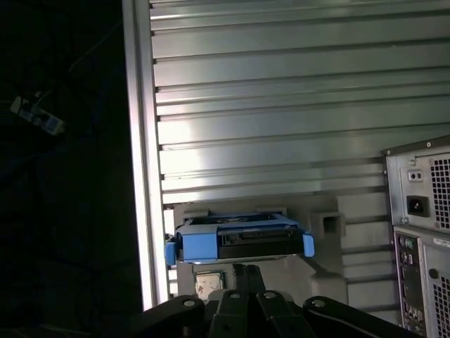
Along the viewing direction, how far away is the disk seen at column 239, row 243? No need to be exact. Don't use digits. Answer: Twenty-two centimetres
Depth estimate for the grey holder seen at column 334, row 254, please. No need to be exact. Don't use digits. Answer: Thirty-seven centimetres
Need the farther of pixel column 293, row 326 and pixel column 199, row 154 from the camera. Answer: Pixel column 199, row 154
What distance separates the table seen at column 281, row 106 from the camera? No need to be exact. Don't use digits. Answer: Thirty-eight centimetres
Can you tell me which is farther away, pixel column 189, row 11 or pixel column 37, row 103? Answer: Pixel column 37, row 103
